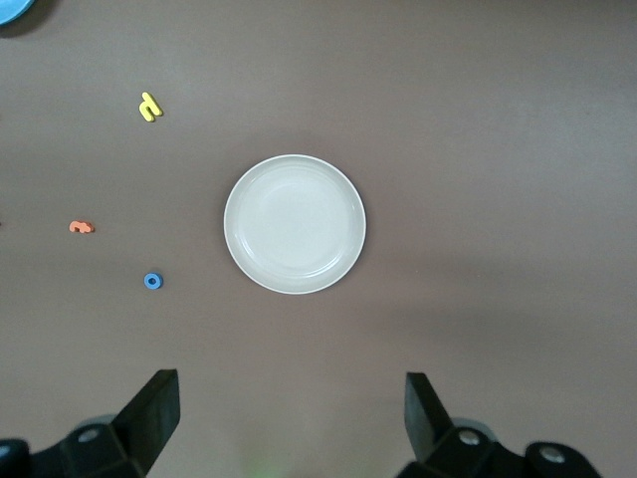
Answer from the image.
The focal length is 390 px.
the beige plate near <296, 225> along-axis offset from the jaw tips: 40 centimeters.
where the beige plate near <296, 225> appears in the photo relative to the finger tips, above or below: Above.
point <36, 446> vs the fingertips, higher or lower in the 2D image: Lower.
